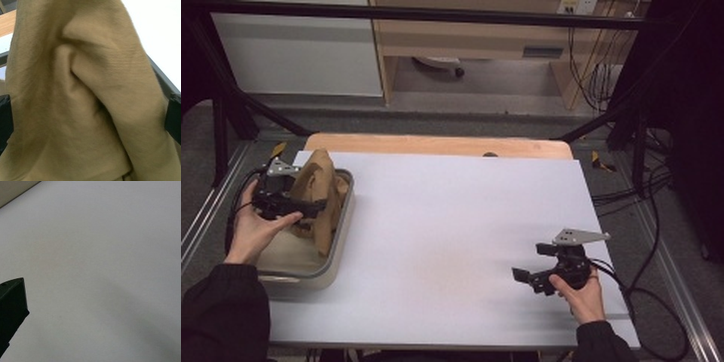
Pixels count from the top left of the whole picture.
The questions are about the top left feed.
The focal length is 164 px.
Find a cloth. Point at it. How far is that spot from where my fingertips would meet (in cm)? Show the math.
Where the fingertips would meet: at (85, 101), depth: about 11.4 cm
Cloth: at (81, 98), depth: about 10.2 cm
Forward = object depth - fingertip depth = 10.2 - 11.4 = -1.2 cm
Right of the fingertips: about -0.3 cm
Down from the fingertips: about -0.3 cm
Straight-line distance = sqrt(forward^2 + right^2 + down^2) = sqrt((-1.2)^2 + (-0.3)^2 + (-0.3)^2) = 1.3 cm
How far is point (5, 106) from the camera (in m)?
0.080
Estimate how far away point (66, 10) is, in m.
0.092
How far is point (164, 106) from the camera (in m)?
0.089
